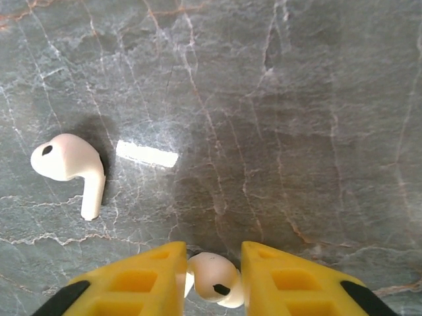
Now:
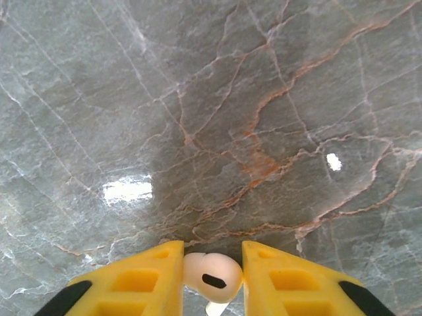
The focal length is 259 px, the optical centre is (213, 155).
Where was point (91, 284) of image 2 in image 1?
on the gripper
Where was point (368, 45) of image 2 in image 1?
out of view
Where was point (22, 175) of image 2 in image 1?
[334, 136]
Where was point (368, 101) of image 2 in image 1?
out of view
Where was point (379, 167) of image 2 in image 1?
out of view
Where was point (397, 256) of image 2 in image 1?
out of view
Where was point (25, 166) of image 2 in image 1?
[350, 128]
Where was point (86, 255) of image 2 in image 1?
[320, 248]
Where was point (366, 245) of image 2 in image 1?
out of view
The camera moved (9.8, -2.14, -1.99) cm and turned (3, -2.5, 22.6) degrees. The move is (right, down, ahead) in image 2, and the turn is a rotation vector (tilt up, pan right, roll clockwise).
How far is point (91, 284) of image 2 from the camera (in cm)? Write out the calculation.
Same point in image 1: it moves with the camera, so can't triangulate
Depth by eye: about 6.2 cm
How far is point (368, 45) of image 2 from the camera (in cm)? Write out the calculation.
Same point in image 1: out of view, so can't triangulate
Depth by eye: about 6.2 cm
